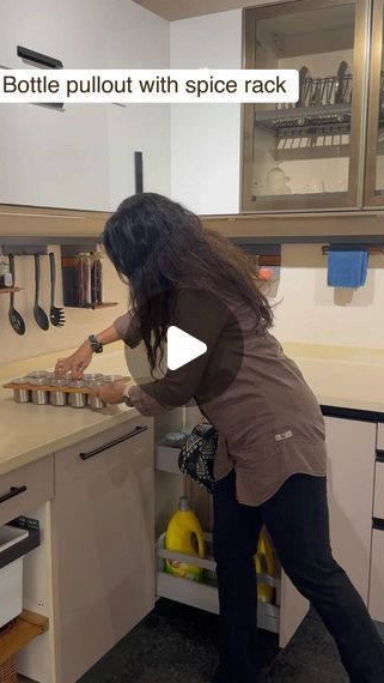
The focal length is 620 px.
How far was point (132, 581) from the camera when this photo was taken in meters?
1.84

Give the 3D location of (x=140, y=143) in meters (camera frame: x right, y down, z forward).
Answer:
(-0.17, -0.66, 2.07)

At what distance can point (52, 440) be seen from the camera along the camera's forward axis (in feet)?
4.73

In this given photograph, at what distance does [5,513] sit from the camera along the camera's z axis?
4.40 ft

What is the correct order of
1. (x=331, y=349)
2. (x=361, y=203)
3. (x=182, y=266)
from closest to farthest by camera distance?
(x=182, y=266) → (x=361, y=203) → (x=331, y=349)

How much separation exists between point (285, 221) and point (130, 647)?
5.34ft

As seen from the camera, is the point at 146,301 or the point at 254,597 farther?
the point at 254,597

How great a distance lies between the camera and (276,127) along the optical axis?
2.19 metres

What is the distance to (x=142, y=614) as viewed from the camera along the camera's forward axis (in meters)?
1.92

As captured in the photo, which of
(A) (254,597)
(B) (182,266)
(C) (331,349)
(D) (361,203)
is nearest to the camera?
(B) (182,266)

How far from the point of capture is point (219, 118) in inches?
86.0

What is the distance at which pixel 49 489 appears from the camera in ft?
4.79

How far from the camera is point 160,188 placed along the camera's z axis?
223cm

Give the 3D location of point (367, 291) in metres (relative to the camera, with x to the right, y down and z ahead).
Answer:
(0.67, -0.19, 2.38)

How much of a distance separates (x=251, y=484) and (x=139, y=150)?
1.18 metres

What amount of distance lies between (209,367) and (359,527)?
836 mm

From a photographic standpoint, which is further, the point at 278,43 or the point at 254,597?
the point at 278,43

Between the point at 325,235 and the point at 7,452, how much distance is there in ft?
5.00

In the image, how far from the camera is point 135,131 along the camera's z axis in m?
2.03

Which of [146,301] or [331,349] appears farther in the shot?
[331,349]

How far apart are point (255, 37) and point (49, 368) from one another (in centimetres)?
132

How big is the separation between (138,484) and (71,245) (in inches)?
35.4

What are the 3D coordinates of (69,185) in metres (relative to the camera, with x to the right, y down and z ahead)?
(-0.35, -0.44, 1.76)
